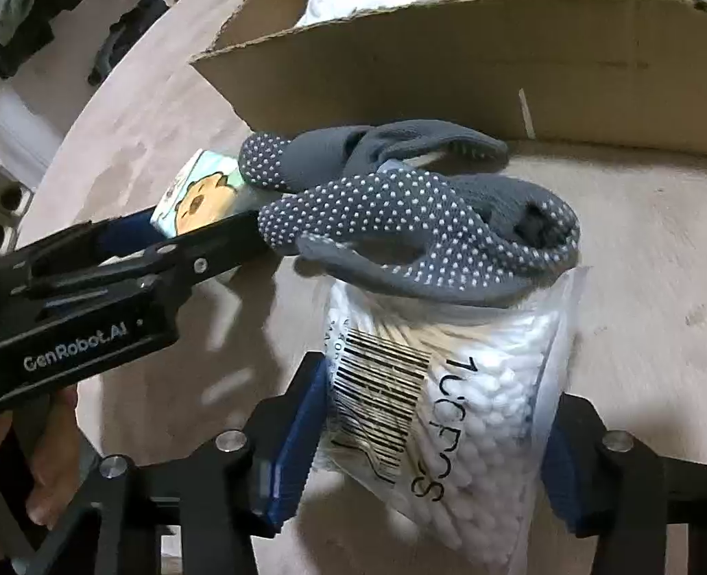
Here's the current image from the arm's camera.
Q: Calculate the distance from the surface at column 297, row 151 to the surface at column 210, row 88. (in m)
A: About 0.197 meters apart.
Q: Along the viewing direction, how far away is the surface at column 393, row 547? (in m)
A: Close to 0.122 meters.
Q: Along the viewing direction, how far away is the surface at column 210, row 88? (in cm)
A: Roughly 28.2 centimeters from the viewpoint.
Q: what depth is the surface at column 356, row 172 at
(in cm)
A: 12.9 centimeters, roughly.
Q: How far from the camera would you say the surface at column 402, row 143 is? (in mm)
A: Looks like 129 millimeters.
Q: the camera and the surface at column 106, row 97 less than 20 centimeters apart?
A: No
